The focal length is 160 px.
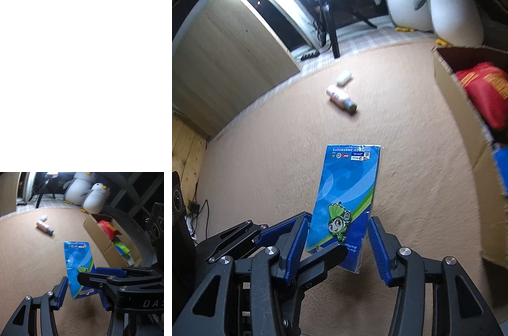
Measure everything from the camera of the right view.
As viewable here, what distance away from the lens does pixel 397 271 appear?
61mm

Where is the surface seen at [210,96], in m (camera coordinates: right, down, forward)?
(-0.477, -0.279, 0.405)

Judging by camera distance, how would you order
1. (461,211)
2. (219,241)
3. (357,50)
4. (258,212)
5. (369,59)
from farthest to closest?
(357,50) → (369,59) → (258,212) → (461,211) → (219,241)

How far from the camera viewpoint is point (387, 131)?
8.03 inches

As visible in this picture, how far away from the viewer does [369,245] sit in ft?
0.54

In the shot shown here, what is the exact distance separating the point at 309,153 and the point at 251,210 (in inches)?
6.48

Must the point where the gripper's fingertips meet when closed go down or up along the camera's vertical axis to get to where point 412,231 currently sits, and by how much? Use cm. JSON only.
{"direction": "down", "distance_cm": 2.1}

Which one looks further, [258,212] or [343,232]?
[258,212]

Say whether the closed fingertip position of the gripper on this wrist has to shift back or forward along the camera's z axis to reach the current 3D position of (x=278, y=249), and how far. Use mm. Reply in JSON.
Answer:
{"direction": "back", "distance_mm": 53}

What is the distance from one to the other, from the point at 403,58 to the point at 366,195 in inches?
11.24

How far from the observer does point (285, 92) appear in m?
0.37

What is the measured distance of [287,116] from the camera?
1.047 ft

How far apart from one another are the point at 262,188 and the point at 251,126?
220 millimetres

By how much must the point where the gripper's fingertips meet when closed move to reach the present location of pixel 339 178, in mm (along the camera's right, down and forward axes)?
(1, -37, 11)

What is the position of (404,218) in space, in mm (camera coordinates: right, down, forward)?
(71, 54, 158)

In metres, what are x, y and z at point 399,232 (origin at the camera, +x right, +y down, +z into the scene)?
(0.065, 0.069, 0.155)

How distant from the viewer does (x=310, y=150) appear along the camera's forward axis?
25.2 centimetres

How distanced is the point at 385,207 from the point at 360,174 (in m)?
0.07

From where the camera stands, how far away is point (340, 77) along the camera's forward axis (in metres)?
0.27

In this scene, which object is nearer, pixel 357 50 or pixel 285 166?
pixel 285 166

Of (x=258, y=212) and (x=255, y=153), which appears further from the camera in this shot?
(x=255, y=153)

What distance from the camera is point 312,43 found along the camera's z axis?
38.8 cm

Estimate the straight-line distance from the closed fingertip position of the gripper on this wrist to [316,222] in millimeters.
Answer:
25

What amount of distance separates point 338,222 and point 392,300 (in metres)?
0.12

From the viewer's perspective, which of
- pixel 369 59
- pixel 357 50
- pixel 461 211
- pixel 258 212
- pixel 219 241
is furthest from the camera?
pixel 357 50

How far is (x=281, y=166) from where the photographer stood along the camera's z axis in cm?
27.0

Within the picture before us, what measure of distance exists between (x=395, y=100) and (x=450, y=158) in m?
0.12
